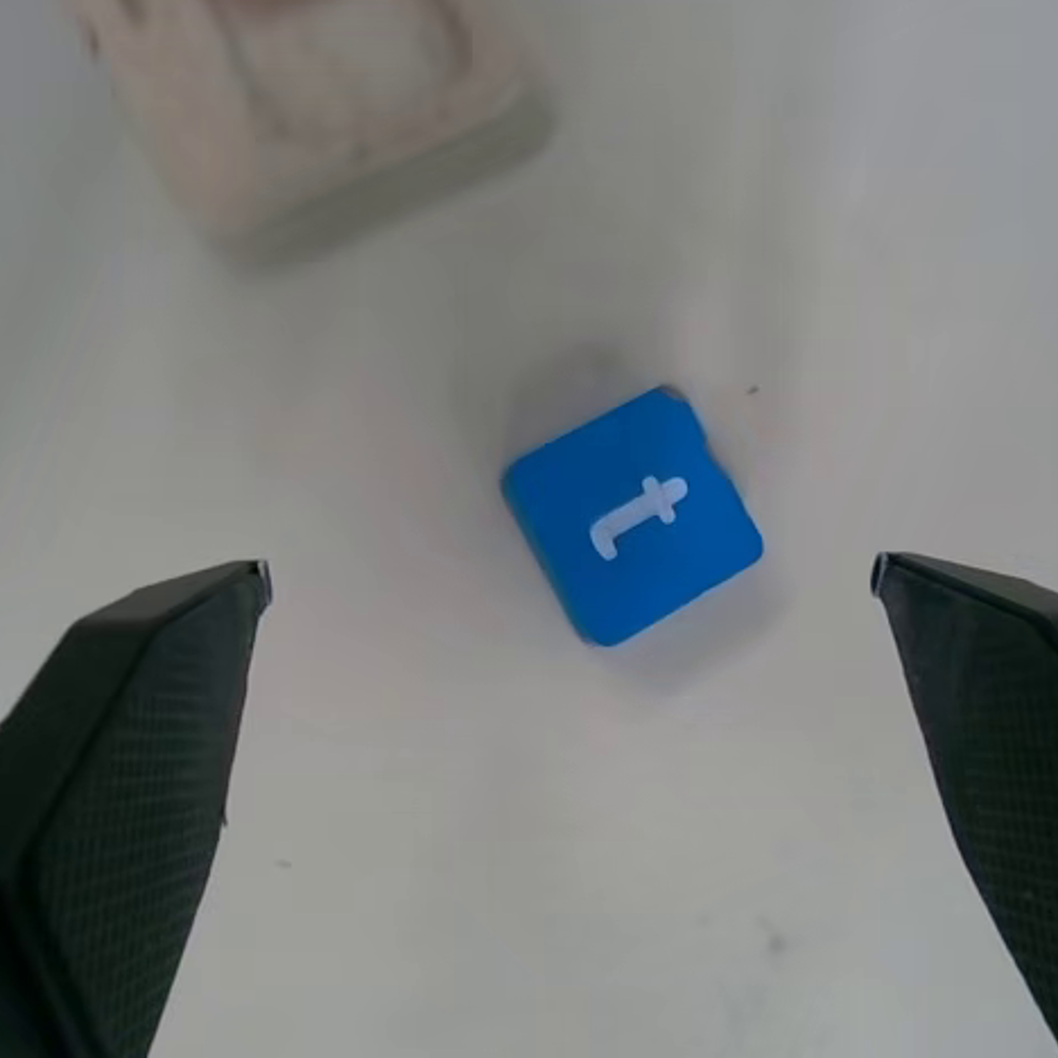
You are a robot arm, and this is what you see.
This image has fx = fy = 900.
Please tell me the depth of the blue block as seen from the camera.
Roughly 14.5 centimetres from the viewpoint.
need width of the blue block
3.4 centimetres
